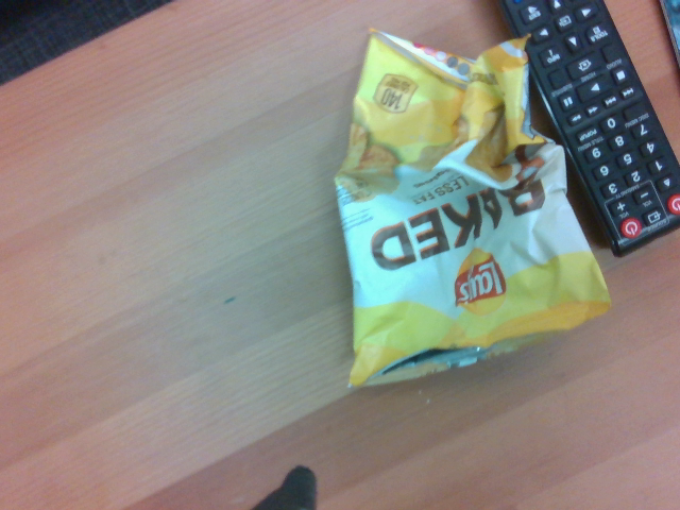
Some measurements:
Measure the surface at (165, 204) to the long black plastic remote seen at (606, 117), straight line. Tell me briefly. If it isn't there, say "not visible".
I get 21.0 centimeters.

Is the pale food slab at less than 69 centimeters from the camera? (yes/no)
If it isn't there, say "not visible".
not visible

